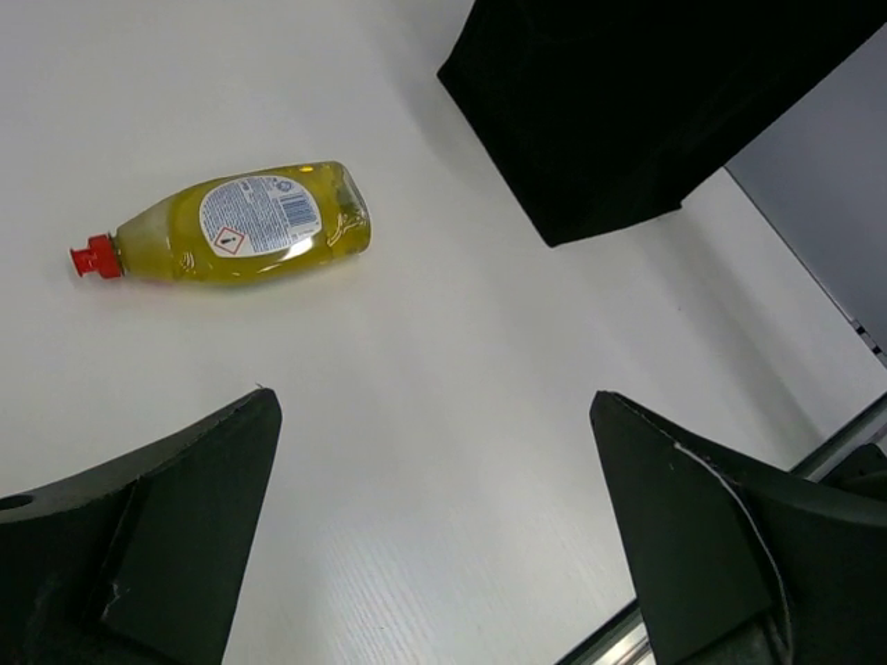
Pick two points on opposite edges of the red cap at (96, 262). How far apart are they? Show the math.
Physical size ≈ 2.4 cm
Opposite edges: (89, 239), (100, 275)
Size in the image = √((100 − 89)² + (275 − 239)²) = 38 px
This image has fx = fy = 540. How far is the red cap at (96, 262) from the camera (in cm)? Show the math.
Distance from the camera = focal length × physical size / size in the image = 540 × 2.4 / 38 = 34.1 cm
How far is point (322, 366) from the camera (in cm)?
41.0
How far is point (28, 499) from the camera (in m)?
0.08
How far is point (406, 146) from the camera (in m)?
0.54
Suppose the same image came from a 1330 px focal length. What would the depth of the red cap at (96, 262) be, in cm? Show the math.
Distance from the camera = focal length × physical size / size in the image = 1330 × 2.4 / 38 = 84.0 cm
